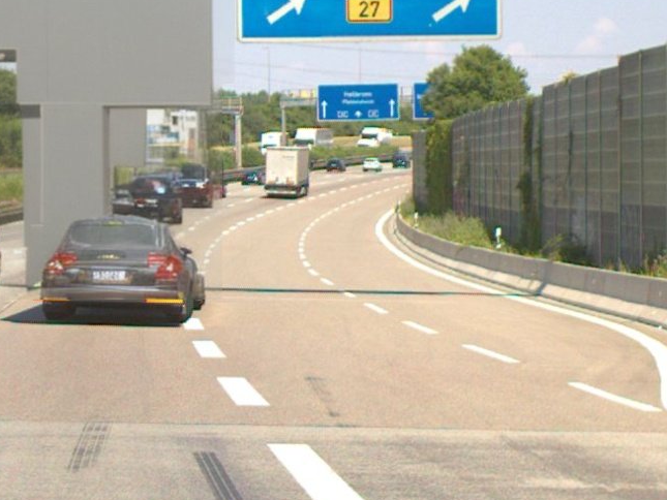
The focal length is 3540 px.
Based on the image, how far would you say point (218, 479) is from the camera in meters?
22.4

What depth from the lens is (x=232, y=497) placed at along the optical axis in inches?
825

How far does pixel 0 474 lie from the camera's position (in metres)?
22.6

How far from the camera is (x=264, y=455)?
24.8 m

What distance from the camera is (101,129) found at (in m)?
55.1

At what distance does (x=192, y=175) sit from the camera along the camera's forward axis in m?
55.2

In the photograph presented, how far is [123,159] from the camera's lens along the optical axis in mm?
55173
